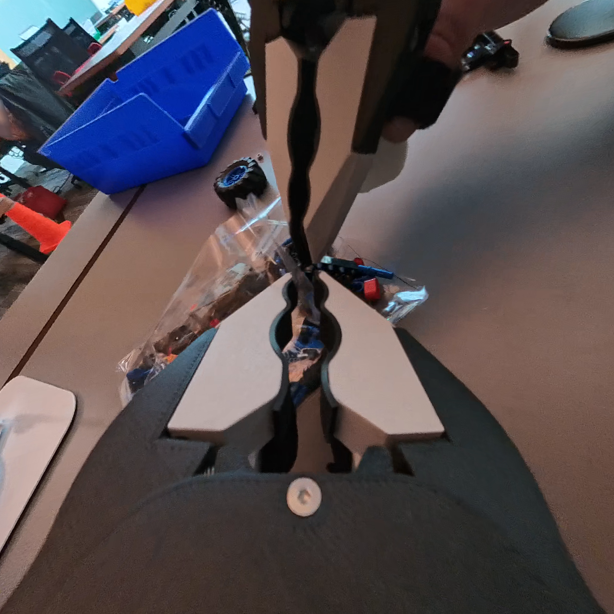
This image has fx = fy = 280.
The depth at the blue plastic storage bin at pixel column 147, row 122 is 34.0 cm.
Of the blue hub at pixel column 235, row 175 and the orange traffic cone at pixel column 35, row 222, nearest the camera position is the blue hub.
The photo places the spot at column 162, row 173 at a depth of 42.9 cm.
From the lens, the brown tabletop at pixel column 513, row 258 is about 16.1 cm away.
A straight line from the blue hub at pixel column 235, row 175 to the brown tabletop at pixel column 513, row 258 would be 26.8 cm long.
